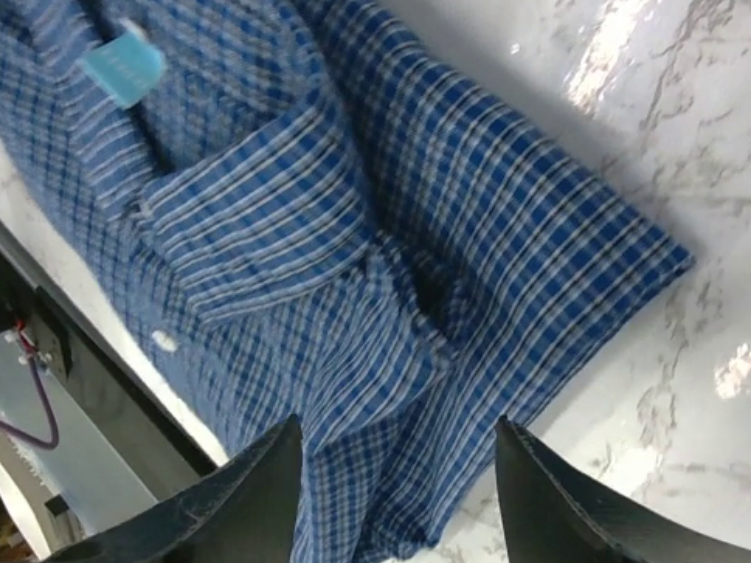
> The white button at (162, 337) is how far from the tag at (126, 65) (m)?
~0.123 m
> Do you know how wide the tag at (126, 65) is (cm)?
~2.0 cm
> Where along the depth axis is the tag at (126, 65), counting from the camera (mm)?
~188 mm
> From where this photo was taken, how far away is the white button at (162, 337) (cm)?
~27.6 cm
